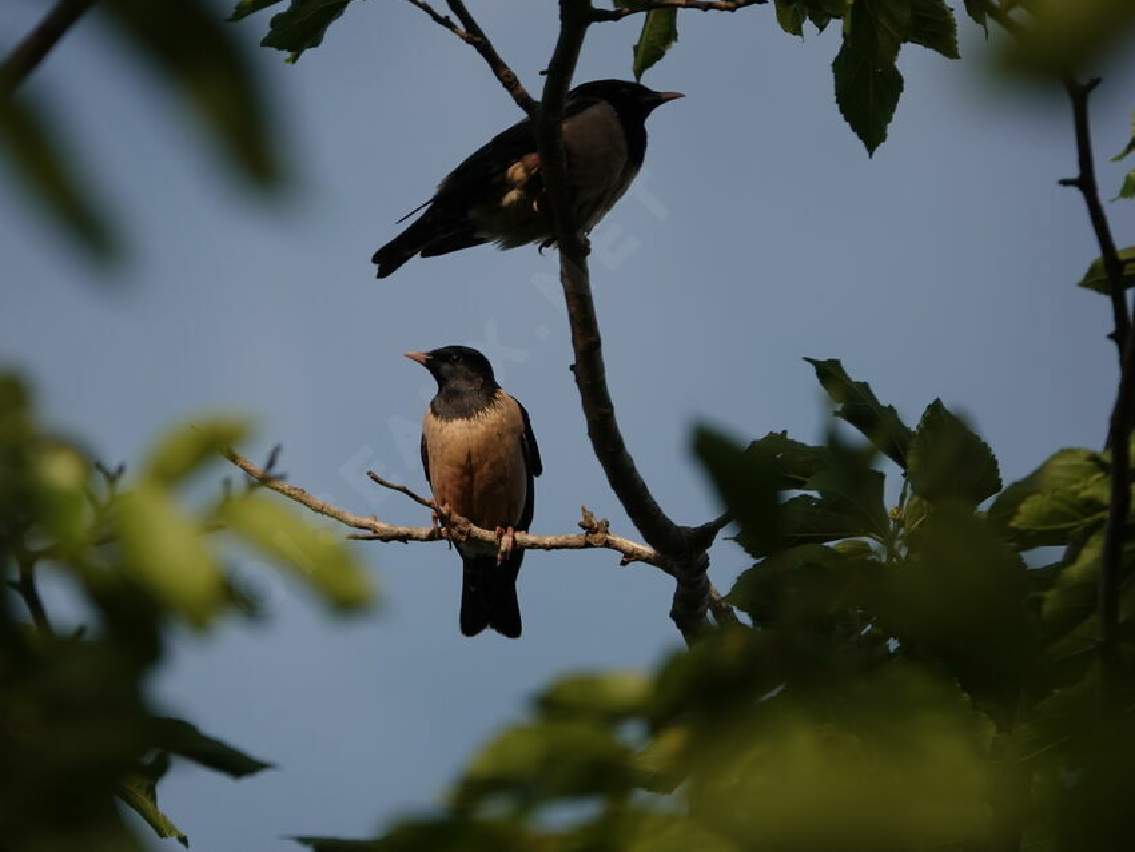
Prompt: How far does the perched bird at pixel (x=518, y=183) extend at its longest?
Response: 22.8 centimeters.

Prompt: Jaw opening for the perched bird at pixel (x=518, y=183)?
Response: 8.2 centimeters.

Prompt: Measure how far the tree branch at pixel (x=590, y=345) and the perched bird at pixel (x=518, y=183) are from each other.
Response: 20.9 centimeters.

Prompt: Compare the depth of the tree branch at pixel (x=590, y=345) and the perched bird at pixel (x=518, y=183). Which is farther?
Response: The perched bird.

